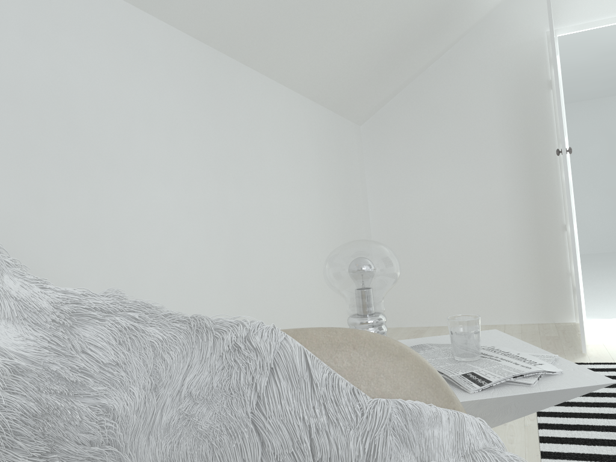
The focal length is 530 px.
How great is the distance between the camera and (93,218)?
150cm

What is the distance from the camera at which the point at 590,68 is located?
664 centimetres

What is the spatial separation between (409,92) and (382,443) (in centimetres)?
372

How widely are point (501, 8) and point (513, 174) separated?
1.20 m

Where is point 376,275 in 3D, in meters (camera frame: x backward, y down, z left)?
(-1.17, 0.10, -0.15)

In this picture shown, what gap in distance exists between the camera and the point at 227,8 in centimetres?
205

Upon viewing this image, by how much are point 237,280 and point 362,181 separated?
2171mm

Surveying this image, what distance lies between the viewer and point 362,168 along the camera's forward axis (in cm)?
421

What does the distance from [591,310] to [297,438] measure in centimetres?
406

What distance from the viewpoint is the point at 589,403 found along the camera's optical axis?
220 cm

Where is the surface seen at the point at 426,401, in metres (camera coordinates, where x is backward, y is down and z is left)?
(-0.79, 0.25, -0.18)

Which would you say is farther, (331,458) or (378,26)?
(378,26)

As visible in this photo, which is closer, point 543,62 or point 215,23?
point 215,23

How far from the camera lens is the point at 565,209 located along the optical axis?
12.3 ft

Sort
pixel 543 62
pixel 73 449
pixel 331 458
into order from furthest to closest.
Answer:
pixel 543 62 > pixel 331 458 > pixel 73 449

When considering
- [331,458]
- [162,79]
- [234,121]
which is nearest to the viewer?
[331,458]

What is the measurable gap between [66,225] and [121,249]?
0.21 meters

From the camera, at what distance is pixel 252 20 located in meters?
2.21

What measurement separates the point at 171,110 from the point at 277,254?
0.95 m

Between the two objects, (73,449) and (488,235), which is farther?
(488,235)

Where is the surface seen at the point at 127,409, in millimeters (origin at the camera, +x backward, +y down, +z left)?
(-658, 221, 223)

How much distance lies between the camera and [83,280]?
144 centimetres

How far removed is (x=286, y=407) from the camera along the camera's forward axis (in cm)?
72
